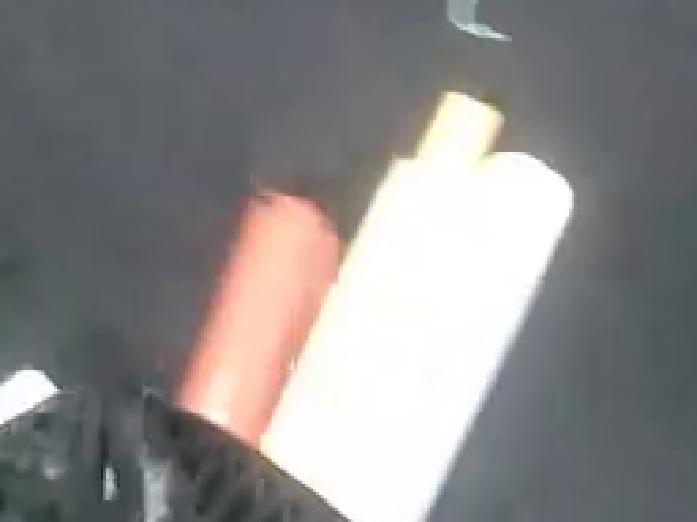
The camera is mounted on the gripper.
Between the spot at pixel <235, 477> and the cream stick @ <426, 324>, the one more in the foreground is the spot at pixel <235, 477>.
The orange pen @ <260, 314> has a depth from the camera of 17 centimeters.
Measured from the camera, the spot at pixel <496, 507> is 19 centimeters away.
The picture puts the spot at pixel <328, 53> at a depth of 18 centimeters.
The spot at pixel <611, 12> is at a depth of 18 centimeters.
Measured in 3D, the distance from the cream stick @ <426, 324> to the spot at pixel <328, 53> is 4 centimeters.
